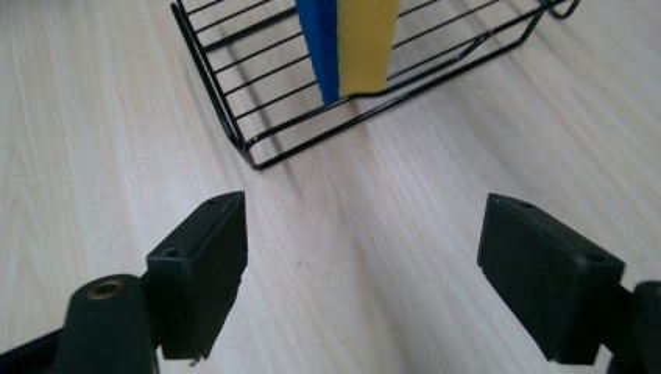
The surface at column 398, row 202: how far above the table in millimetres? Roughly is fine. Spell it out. Zero millimetres.
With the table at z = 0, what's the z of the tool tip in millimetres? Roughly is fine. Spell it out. Eighty-five millimetres.
